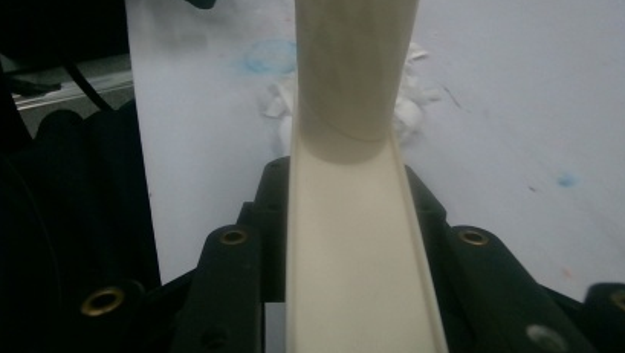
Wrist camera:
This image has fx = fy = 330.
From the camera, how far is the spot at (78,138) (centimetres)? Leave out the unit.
26.2
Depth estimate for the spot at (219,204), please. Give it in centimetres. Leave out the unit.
18.1
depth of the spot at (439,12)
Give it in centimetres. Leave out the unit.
29.6
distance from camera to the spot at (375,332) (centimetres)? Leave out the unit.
6.2
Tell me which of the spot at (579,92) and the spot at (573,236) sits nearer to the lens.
spot at (573,236)
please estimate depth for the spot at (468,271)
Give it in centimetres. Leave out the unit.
6.3
